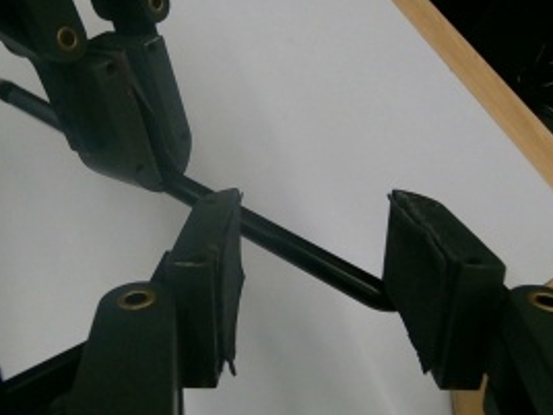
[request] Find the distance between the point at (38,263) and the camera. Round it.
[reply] That's 0.24 metres.
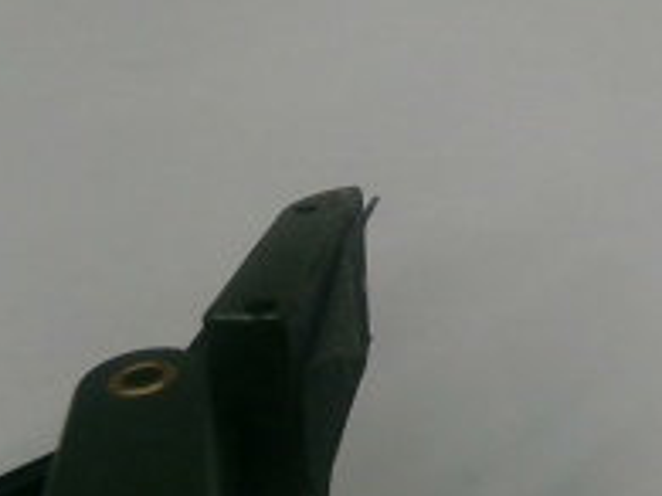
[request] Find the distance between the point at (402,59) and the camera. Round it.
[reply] That's 0.23 metres.
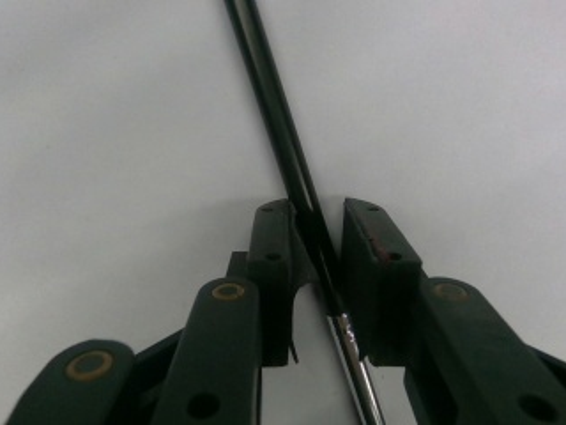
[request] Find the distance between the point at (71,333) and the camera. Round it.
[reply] That's 0.11 metres.
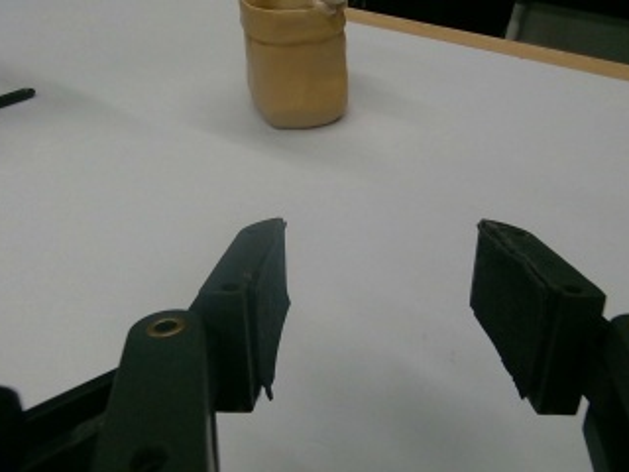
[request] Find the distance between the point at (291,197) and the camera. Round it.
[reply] That's 0.25 metres.
